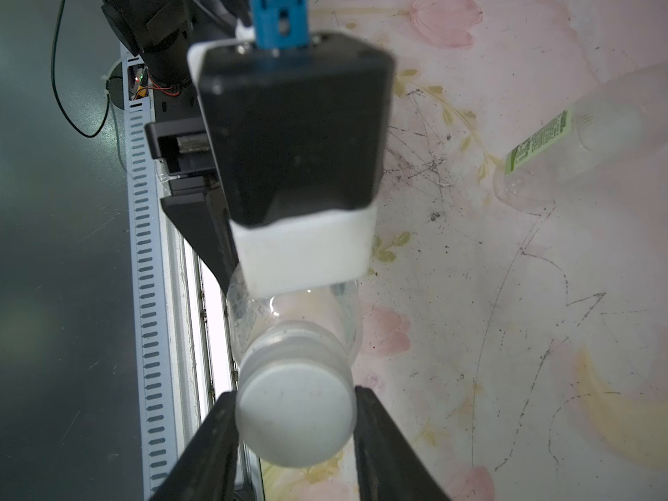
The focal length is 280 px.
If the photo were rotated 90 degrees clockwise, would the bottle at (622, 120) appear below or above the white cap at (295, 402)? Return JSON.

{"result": "below"}

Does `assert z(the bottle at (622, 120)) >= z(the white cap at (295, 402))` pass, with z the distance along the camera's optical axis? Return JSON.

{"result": "yes"}

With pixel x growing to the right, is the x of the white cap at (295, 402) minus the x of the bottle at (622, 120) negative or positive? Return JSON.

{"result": "negative"}

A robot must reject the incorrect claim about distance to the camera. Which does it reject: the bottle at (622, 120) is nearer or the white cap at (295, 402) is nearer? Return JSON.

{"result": "the bottle is nearer"}

